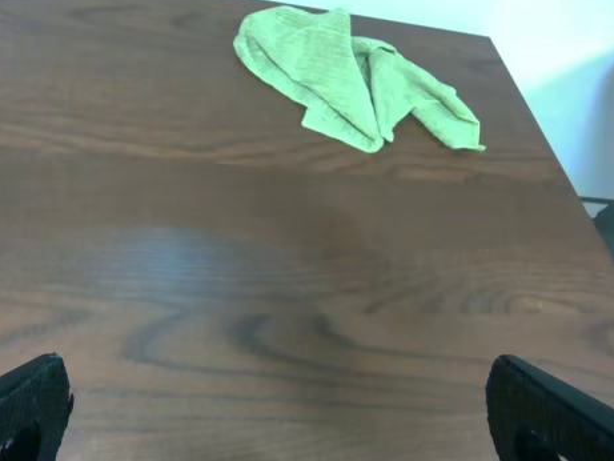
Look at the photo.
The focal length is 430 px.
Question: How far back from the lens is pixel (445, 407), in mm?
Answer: 407 millimeters

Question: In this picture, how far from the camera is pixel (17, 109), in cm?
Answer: 44.9 centimeters

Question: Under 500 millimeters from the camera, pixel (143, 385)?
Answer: yes

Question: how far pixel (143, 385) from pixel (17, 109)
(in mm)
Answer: 337 millimeters

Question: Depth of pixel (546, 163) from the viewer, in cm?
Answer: 64.6 centimeters

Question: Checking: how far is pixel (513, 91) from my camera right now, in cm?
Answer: 72.9 centimeters

